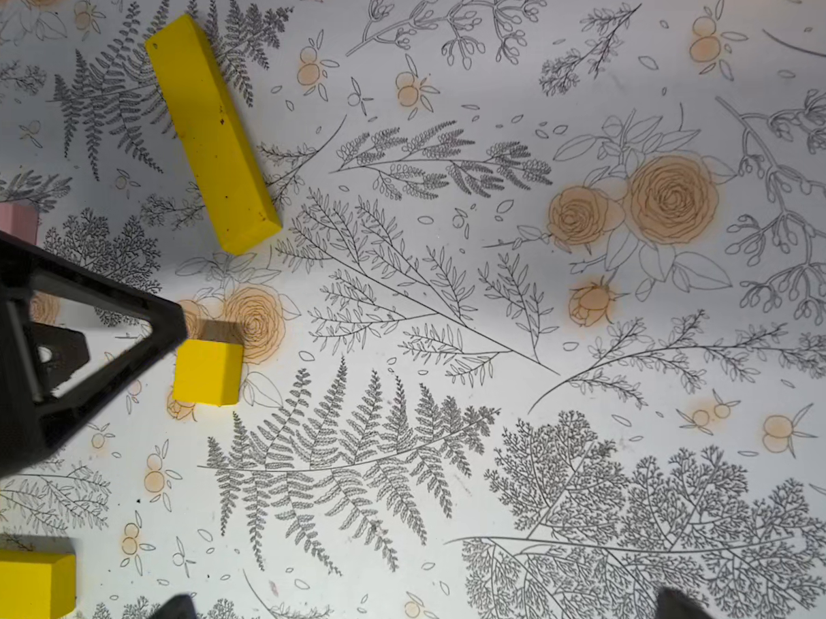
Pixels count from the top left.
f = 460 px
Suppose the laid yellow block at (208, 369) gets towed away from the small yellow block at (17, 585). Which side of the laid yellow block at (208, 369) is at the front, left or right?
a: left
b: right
b
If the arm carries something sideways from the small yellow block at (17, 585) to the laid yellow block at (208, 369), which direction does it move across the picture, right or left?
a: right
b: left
a
